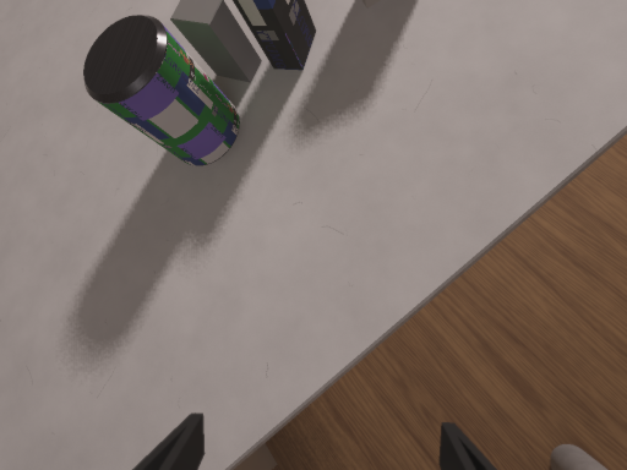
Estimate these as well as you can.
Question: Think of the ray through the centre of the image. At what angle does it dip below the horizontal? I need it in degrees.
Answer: 66

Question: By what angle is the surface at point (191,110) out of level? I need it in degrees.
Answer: 90

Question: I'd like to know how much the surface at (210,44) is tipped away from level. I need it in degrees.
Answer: 90

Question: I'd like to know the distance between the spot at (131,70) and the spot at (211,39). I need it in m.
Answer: 0.091

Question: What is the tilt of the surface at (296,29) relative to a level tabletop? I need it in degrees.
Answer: 90

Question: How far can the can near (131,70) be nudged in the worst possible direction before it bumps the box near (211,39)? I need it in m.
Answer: 0.025

